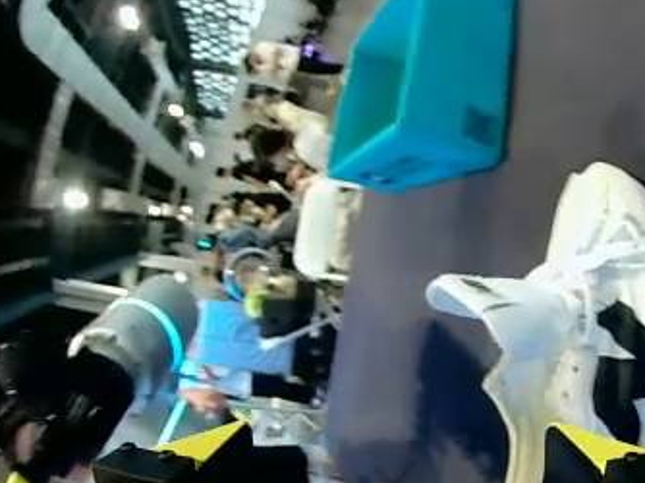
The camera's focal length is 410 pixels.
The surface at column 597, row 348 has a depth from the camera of 19.1 centimeters.
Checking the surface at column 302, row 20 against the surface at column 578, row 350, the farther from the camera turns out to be the surface at column 302, row 20.
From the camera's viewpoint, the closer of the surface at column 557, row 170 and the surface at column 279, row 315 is the surface at column 557, row 170.
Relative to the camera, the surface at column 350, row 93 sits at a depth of 79.5 centimeters.
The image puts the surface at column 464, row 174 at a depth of 54.1 centimeters.
